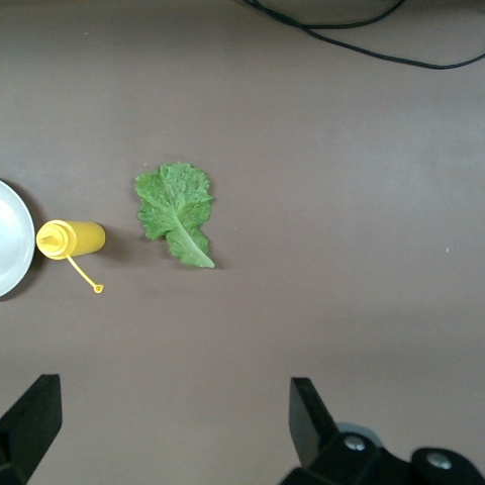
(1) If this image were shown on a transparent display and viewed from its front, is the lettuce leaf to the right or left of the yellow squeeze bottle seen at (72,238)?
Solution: right
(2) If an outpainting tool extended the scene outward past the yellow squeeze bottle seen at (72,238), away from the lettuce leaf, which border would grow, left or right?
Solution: left
